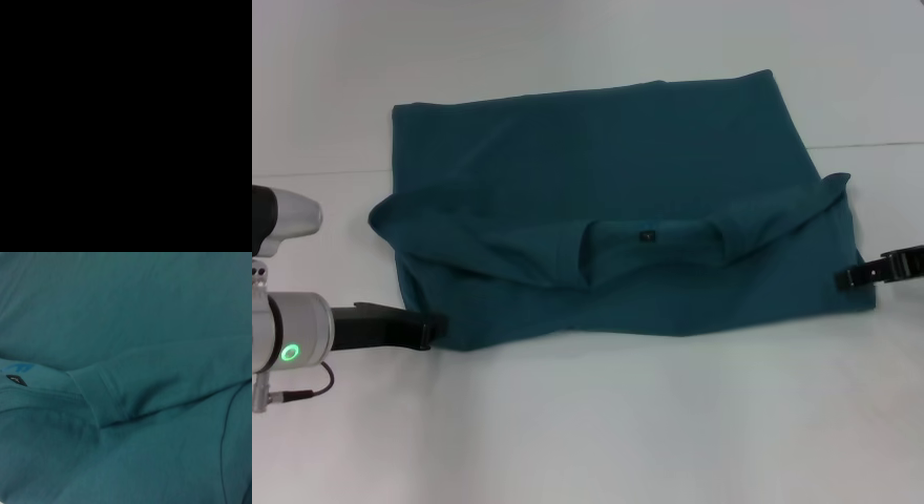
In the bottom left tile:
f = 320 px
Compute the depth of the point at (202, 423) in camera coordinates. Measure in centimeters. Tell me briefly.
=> Estimated at 25.7 centimetres.
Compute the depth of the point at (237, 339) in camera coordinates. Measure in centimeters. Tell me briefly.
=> Estimated at 27.9 centimetres.
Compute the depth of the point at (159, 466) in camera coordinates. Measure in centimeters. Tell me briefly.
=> Estimated at 24.6 centimetres.
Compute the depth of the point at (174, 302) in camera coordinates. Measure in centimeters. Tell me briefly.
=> Estimated at 34.1 centimetres.
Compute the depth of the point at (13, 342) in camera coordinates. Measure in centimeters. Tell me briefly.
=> Estimated at 38.3 centimetres.
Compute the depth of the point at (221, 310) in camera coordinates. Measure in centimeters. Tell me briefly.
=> Estimated at 31.6 centimetres.
